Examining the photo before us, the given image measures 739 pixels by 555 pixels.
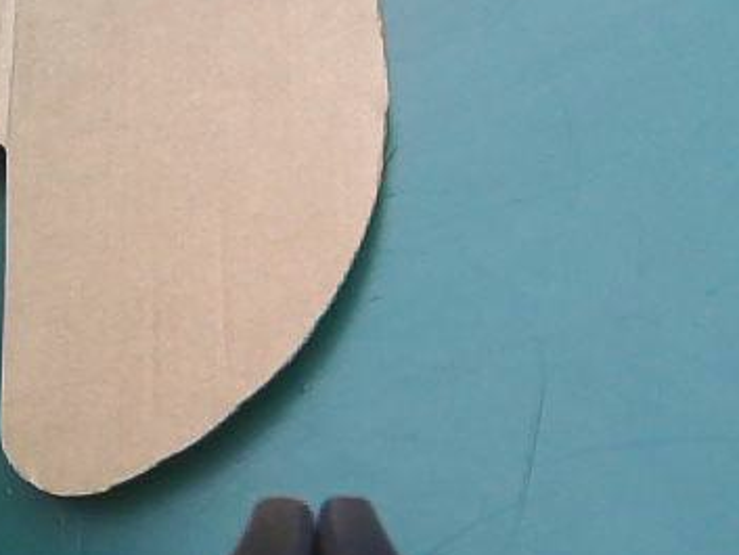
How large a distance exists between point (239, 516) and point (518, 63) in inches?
4.48

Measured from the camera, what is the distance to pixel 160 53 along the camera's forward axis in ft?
0.788

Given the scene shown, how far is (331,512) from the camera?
113 mm

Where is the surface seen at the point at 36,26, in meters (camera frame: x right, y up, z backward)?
(-0.080, 0.061, -0.247)

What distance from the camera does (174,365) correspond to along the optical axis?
208 mm

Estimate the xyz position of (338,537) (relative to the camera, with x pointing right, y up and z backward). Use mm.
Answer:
(-3, -27, -105)

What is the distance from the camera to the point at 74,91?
0.238 meters

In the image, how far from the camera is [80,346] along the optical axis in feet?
0.695

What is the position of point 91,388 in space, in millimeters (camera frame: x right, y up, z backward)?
(-57, -23, -208)

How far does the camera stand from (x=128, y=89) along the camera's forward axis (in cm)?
23.7

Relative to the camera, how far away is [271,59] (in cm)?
23.7

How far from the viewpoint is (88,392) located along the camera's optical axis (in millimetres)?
207

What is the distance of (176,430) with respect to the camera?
202mm
